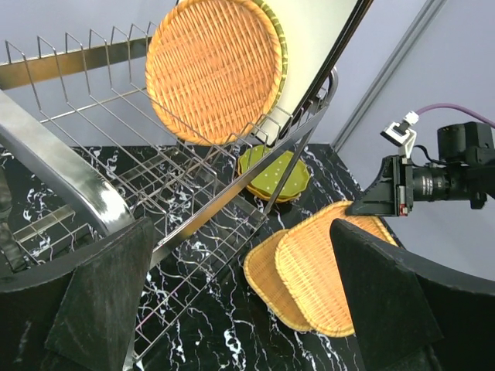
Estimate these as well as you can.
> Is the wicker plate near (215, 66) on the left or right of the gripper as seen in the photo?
left
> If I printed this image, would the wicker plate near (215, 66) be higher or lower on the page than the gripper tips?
higher
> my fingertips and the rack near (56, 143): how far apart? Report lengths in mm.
134
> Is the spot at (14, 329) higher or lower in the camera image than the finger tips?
lower
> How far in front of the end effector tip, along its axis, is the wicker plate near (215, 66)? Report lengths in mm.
273
